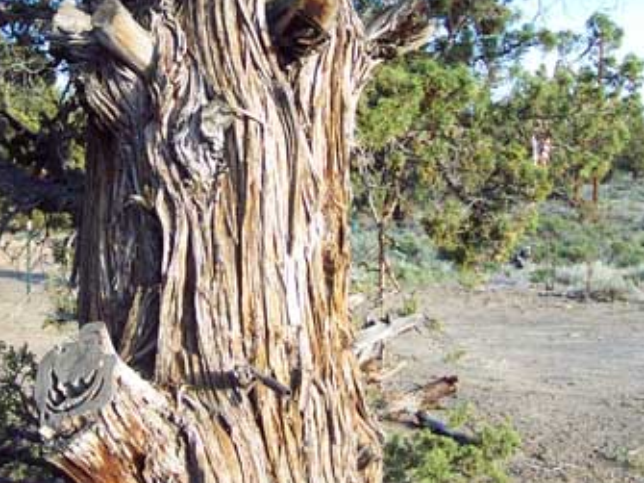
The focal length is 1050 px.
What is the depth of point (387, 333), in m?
4.35
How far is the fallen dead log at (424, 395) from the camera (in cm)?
516.0
